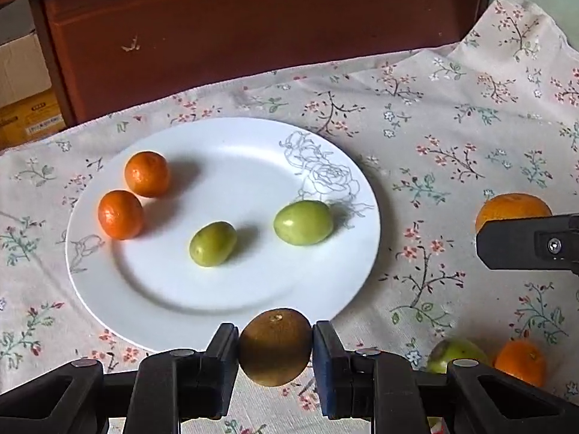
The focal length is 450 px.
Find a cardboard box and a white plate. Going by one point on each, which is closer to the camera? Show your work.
Cardboard box: at (2, 93), depth ≈ 42.4 cm
White plate: at (218, 285), depth ≈ 26.5 cm
Depths: 26.5 < 42.4
Answer: white plate
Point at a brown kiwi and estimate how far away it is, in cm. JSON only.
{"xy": [275, 345], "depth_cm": 14.6}
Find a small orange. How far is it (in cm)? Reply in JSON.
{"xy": [520, 361], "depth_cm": 20.6}
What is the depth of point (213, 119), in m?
0.36
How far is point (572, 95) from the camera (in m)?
0.36
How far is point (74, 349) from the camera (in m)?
0.24
